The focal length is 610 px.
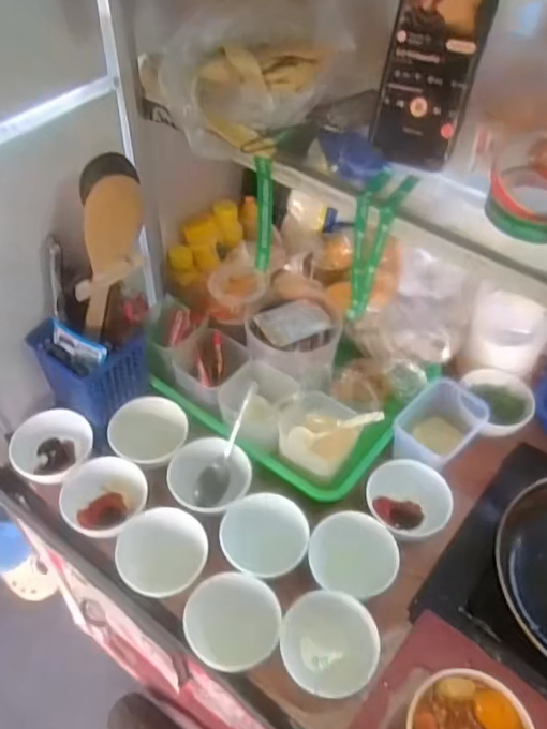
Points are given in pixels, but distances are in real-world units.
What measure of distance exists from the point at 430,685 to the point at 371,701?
0.08 metres

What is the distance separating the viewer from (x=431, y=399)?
2.426 feet

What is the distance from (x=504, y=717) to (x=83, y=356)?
0.54 meters

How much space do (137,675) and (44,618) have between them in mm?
571

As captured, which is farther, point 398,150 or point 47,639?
point 47,639

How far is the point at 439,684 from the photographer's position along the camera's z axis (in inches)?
21.62

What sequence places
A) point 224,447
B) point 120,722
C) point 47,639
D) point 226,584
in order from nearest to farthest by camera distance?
point 226,584
point 224,447
point 120,722
point 47,639

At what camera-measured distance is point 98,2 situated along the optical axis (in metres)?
0.56

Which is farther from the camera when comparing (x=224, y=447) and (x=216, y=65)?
(x=224, y=447)

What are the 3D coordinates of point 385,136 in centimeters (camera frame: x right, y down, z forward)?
(9.9, -20.2, 54.9)

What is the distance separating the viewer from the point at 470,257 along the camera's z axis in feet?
1.67

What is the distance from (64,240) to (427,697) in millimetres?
562

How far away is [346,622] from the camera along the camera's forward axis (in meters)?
0.60

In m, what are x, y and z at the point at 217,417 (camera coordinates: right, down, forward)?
(-0.069, 0.065, 0.747)

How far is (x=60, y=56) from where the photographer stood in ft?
1.82

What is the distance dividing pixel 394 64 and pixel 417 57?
20mm

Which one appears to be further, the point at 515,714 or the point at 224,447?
the point at 224,447

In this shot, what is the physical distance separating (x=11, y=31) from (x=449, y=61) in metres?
0.36

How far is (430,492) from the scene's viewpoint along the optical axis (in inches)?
27.58

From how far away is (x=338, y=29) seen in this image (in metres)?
0.56

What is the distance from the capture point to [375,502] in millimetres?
720

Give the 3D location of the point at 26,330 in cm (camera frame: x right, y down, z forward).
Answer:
(-27.9, -3.8, 69.2)

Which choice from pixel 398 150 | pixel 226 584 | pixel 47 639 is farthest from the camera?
pixel 47 639
